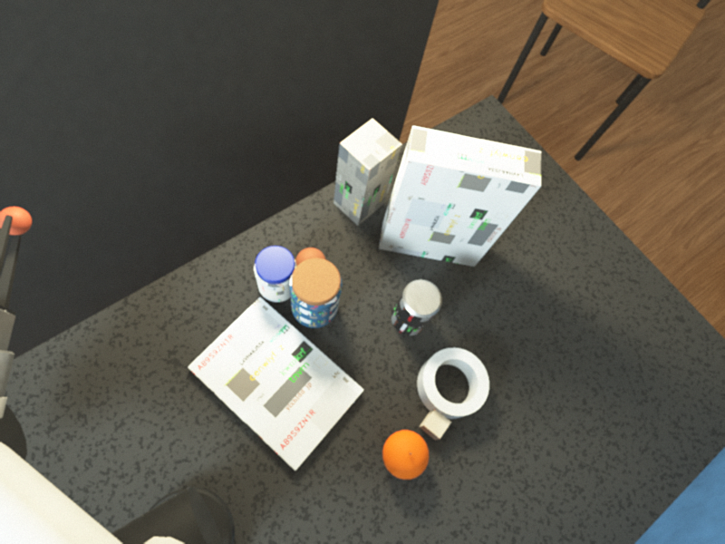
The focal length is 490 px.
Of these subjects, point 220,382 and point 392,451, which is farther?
point 220,382

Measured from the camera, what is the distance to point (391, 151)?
80.8 cm

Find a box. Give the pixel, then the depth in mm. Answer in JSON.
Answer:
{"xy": [457, 195], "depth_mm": 744}

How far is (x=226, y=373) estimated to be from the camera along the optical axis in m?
0.818

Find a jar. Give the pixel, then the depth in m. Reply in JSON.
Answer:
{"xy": [275, 273], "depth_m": 0.806}

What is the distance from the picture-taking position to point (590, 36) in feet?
4.983

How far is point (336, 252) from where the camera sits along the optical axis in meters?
0.943

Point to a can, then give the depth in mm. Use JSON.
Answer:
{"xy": [416, 307], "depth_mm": 788}

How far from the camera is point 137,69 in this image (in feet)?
2.611

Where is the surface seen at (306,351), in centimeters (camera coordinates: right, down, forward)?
(-9.7, 13.8, 84.6)

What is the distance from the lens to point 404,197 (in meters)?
0.771

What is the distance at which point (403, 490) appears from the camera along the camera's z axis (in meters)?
0.796

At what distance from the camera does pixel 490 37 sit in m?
2.108

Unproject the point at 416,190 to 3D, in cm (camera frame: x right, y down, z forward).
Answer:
(8.3, -12.5, 75.0)

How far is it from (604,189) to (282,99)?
135.9cm

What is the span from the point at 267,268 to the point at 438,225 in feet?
0.981

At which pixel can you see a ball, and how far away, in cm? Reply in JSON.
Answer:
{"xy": [18, 219], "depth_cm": 67.7}

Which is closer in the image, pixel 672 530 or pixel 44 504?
pixel 44 504

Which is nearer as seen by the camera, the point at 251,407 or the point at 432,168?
the point at 432,168

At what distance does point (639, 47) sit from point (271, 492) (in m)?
1.635

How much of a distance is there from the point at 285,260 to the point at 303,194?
0.734m
